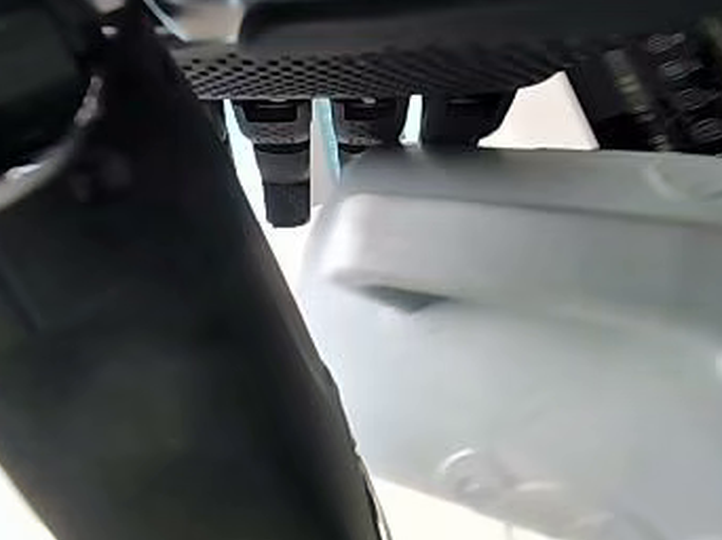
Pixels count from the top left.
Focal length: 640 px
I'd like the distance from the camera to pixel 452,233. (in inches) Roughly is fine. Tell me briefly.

Pixel 452,233 sits 4 in from the camera.

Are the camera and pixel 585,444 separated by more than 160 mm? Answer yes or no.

No.

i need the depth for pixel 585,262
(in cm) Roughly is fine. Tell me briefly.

From the lens, pixel 585,262 is about 9 cm away.

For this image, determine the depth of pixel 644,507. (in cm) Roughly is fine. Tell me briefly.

Along the camera's viewing axis, pixel 644,507 is 9 cm out.

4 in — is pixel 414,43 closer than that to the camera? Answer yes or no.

Yes.

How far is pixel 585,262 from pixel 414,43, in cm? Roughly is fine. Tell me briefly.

Pixel 414,43 lies at a distance from pixel 585,262 of about 4 cm.

